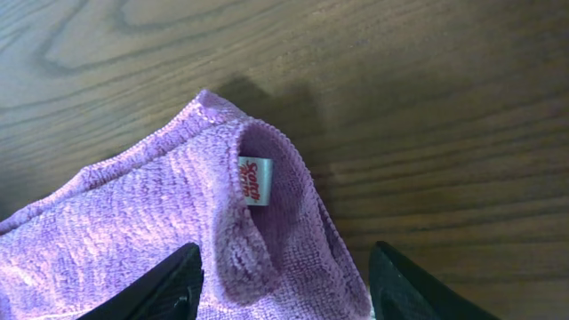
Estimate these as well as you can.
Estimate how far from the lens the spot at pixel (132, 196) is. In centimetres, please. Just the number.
13.4

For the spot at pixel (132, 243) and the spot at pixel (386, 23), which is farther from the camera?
spot at pixel (132, 243)

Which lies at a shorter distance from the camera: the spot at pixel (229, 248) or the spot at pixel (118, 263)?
spot at pixel (229, 248)

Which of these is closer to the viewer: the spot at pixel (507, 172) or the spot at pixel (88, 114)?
spot at pixel (507, 172)

